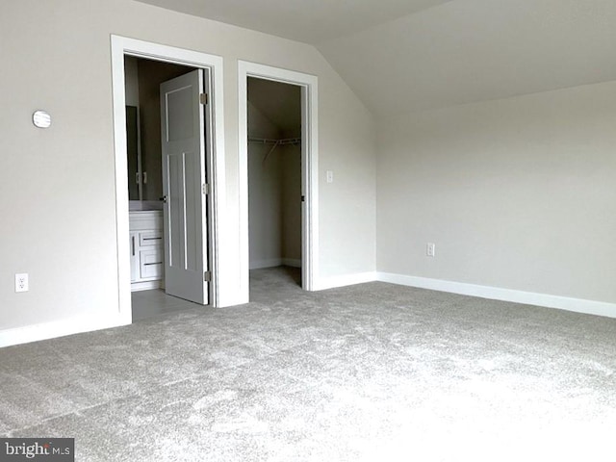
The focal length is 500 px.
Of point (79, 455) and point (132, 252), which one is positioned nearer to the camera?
point (79, 455)

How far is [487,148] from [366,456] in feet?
11.5

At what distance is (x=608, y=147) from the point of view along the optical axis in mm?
3824

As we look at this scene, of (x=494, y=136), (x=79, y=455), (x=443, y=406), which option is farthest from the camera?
(x=494, y=136)

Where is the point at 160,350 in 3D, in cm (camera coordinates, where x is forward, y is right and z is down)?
(305, -90, 73)

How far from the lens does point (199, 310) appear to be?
13.6 feet

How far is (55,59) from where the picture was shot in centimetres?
331

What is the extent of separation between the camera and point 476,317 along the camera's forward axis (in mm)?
3846

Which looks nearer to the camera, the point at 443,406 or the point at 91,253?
the point at 443,406

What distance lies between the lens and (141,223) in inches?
200

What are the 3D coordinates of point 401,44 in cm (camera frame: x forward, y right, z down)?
(437, 82, -163)

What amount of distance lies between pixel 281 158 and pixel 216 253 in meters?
2.91

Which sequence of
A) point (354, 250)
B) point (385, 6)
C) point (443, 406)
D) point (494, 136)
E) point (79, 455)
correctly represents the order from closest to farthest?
point (79, 455)
point (443, 406)
point (385, 6)
point (494, 136)
point (354, 250)

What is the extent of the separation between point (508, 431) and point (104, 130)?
3.12 meters

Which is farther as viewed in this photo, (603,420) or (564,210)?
(564,210)

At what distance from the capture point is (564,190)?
409cm

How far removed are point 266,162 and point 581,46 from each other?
402 cm

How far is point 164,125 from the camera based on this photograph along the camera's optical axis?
4.74 m

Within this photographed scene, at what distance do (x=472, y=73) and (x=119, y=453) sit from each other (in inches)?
155

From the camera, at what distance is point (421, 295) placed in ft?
15.4

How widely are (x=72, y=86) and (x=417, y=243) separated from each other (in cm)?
348

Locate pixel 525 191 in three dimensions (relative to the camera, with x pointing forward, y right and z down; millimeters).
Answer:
(4332, 1881, -346)

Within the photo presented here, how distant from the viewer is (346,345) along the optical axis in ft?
10.3
